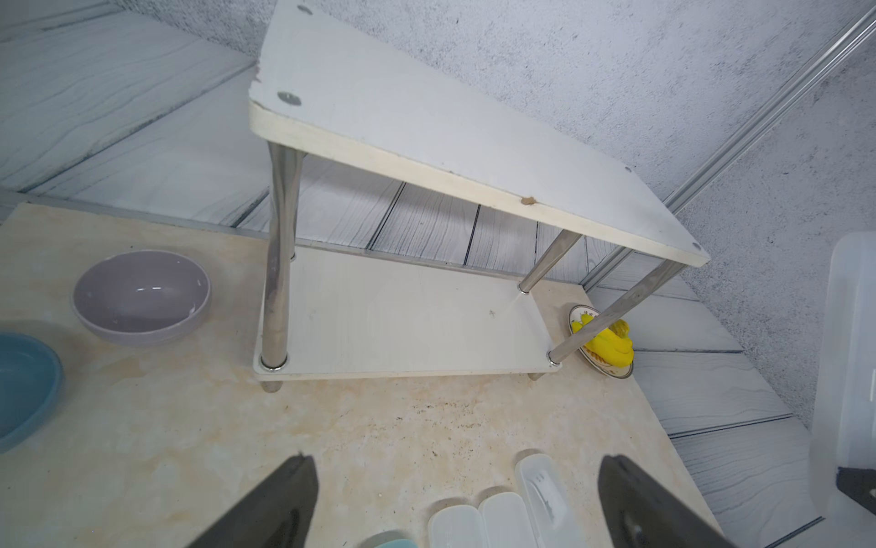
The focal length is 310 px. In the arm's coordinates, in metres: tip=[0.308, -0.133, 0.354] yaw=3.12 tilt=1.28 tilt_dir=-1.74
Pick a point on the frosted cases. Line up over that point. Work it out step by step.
Frosted cases: pixel (507, 520)
Spot straight below the gripper: below the image
Gap right in the image ≈ 0.256 m
Gap up in the image ≈ 0.057 m
Image right, in the arm's axes = (cos(yaw), sin(yaw)) = (cos(3.12), sin(3.12)) = (-1.000, 0.022)
Image up, in the arm's axes = (-sin(yaw), cos(yaw)) = (-0.022, -1.000)
Move = gap right × image right + gap up × image up = 0.256 × (-1.000, 0.022) + 0.057 × (-0.022, -1.000) = (-0.257, -0.051) m
Goal = tip + move = (0.308, -0.133) + (-0.257, -0.051) = (0.051, -0.184) m
Distance to move = √((-0.257)² + (-0.051)²) = 0.262 m
Lined up to begin with (within 0.02 m)? 0.262 ≥ 0.02, so no
